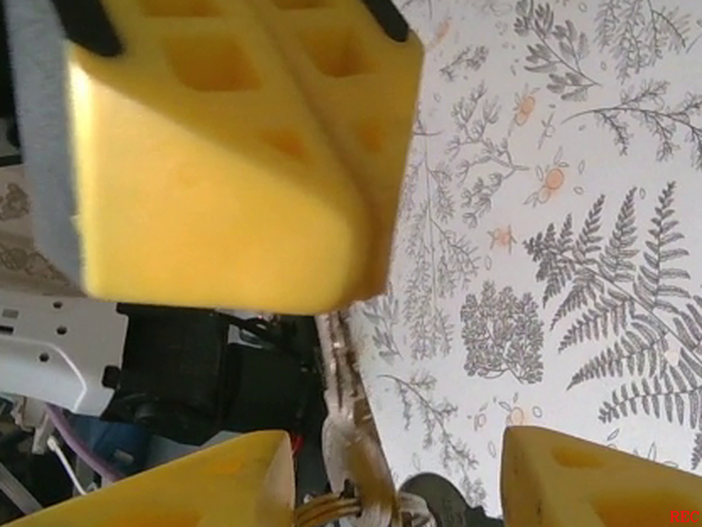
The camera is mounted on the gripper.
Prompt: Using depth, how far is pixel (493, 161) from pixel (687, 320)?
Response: 16.5 centimetres

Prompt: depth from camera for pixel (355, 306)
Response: 49.1 centimetres

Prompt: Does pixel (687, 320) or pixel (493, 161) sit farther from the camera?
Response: Pixel (493, 161)

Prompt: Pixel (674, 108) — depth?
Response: 28.1 centimetres

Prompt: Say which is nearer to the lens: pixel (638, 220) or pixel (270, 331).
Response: Pixel (638, 220)

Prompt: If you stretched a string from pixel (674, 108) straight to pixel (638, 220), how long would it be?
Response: 5.2 centimetres

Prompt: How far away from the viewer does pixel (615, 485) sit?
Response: 7.3 centimetres

